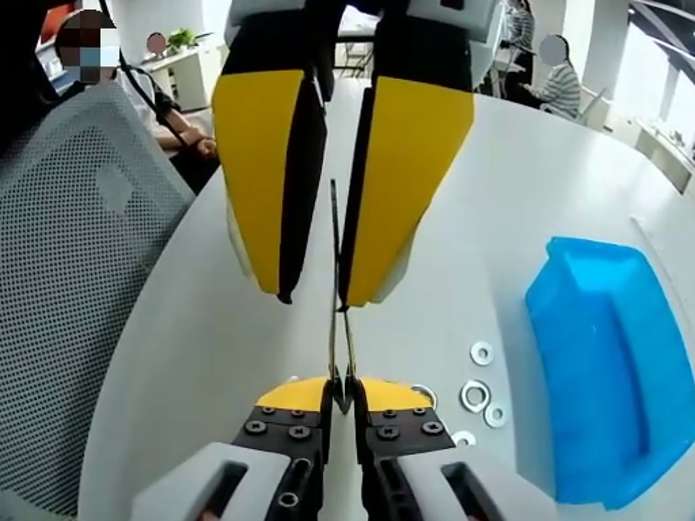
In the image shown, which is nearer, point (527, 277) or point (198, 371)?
point (198, 371)

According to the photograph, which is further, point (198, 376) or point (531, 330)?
point (531, 330)

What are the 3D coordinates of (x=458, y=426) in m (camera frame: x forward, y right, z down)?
(0.126, 0.058, 0.089)

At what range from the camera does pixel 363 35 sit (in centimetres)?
56.5

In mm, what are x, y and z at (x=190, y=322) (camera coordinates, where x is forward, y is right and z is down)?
(164, -102, 41)

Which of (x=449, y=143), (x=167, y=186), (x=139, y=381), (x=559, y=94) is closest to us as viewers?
(x=449, y=143)

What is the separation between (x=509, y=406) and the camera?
13.0cm

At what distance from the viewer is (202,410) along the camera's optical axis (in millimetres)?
127

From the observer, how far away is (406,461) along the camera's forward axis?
55mm

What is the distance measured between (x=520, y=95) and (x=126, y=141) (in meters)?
2.418

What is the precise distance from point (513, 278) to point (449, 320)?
70 mm

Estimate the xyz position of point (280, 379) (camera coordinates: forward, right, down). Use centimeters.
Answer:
(14.4, -3.6, 6.5)

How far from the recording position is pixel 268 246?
0.053 metres

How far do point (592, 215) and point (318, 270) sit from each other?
334 millimetres

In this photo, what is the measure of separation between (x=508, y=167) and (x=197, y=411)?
15.53 inches

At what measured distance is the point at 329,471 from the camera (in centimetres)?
11.2

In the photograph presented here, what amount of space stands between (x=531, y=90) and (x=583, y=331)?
7.391 ft

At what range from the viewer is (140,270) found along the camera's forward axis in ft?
0.658

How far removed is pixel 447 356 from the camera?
6.09 inches

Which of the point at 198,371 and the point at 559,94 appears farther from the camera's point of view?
the point at 559,94

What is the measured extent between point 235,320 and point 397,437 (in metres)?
0.131

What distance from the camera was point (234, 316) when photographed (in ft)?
0.554

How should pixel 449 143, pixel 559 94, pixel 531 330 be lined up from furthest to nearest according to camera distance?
1. pixel 559 94
2. pixel 531 330
3. pixel 449 143
